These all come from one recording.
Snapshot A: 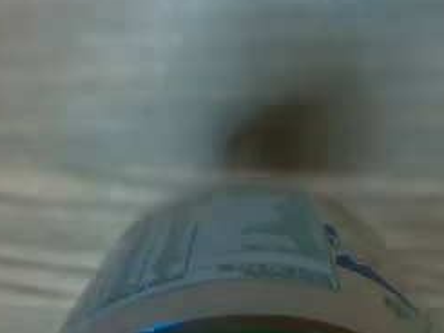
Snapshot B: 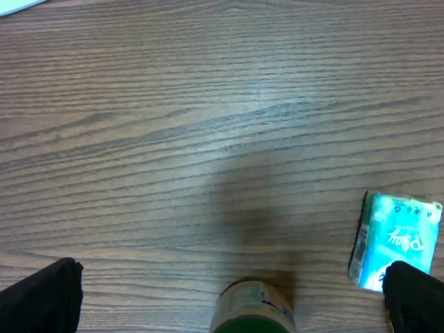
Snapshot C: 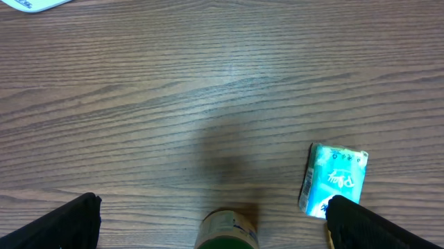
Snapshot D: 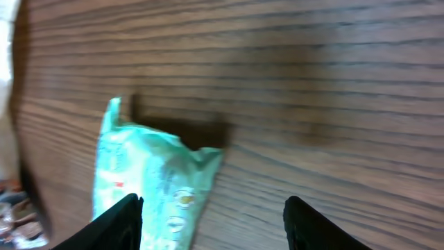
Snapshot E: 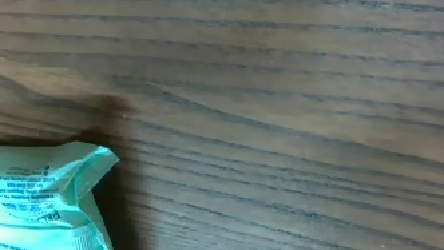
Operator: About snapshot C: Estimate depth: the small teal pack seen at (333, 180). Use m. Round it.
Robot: Roughly 0.22 m.
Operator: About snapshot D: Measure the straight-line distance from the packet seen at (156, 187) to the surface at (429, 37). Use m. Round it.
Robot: About 0.14 m, straight-line.
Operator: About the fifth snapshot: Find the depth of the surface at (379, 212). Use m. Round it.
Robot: Approximately 0.16 m.
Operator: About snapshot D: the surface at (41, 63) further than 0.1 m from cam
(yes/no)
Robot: Yes
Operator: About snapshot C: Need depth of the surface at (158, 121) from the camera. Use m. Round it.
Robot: Looks like 0.26 m.
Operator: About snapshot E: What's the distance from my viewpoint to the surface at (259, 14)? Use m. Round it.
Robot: I'd say 0.14 m.
